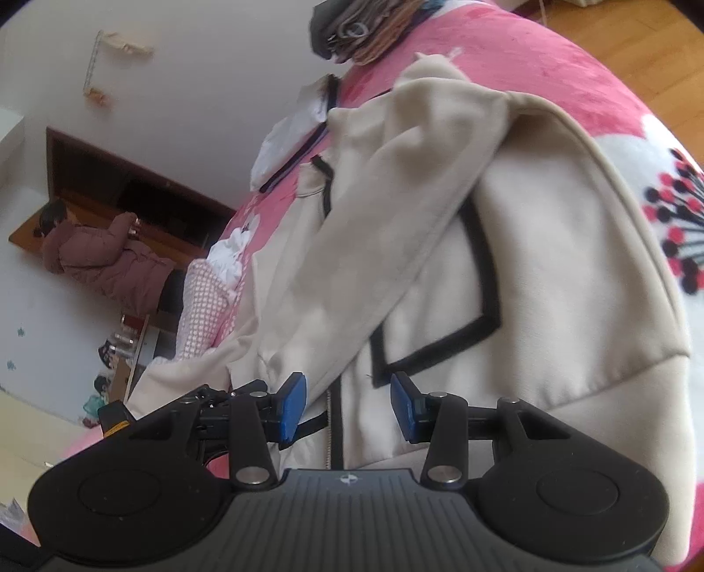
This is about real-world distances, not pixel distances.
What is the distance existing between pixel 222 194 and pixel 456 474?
90.06 inches

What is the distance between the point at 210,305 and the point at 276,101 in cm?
132.3

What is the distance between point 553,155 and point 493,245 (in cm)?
7.1

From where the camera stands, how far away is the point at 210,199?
6.837 feet

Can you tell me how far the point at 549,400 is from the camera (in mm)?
125

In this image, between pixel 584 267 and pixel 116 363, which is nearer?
pixel 584 267

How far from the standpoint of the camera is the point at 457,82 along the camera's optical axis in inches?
8.45

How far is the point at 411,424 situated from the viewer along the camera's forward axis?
0.312 feet

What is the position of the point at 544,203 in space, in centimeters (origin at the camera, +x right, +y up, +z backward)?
(11.1, 5.7, -15.7)

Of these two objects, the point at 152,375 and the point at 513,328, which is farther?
the point at 152,375

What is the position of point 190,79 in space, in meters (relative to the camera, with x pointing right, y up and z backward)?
(-0.823, 1.164, -1.285)

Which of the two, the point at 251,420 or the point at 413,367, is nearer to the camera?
the point at 251,420

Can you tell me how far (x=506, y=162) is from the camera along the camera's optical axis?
7.22 inches

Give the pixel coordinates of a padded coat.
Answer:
(105, 260)

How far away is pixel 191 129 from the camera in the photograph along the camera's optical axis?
1.566 m

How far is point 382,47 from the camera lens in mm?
490

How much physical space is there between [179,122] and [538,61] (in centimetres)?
192.5

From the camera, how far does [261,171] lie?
737 millimetres
